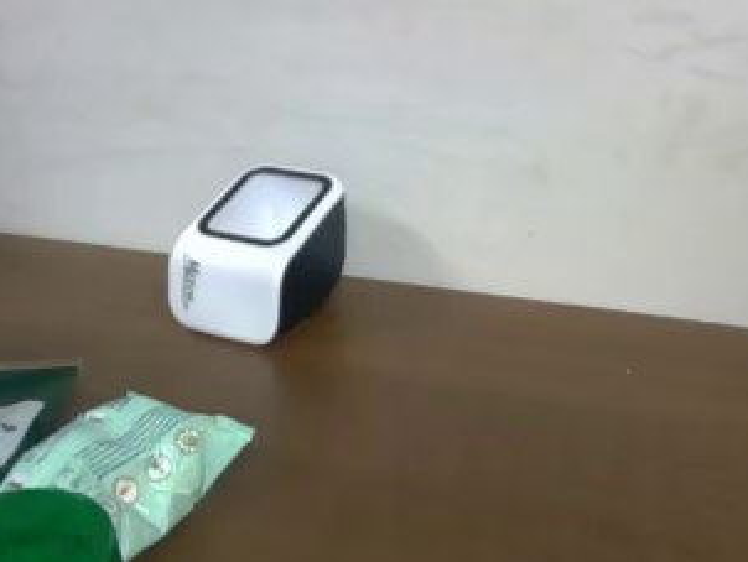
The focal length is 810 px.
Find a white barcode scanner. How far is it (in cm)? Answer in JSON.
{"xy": [261, 251], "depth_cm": 52.6}
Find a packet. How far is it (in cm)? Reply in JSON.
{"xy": [139, 456], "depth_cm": 35.2}
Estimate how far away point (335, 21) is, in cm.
56.8
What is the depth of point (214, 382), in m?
0.503
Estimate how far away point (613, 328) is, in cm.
59.4
